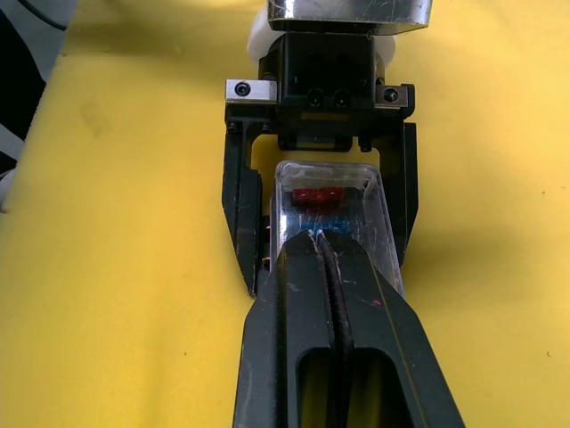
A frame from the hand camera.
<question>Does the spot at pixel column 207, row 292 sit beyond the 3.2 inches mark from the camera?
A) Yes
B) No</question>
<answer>A</answer>
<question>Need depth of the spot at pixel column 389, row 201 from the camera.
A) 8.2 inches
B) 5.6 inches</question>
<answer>B</answer>
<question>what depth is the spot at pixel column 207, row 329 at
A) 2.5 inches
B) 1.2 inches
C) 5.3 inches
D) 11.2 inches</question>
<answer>C</answer>
